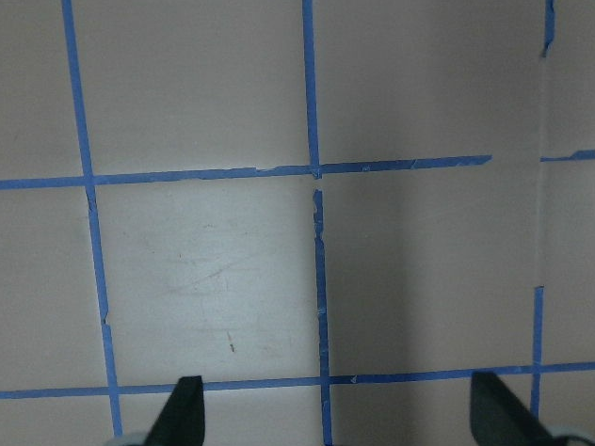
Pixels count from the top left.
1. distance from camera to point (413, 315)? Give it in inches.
About 19.1 inches from the camera.
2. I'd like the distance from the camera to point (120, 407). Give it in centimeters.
50.2 centimeters from the camera.
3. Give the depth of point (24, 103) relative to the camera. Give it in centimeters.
It's about 45.1 centimeters away.
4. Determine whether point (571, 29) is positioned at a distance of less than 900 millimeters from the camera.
yes
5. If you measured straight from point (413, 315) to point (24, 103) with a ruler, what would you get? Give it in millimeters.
Approximately 472 millimeters.
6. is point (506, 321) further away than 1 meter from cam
no
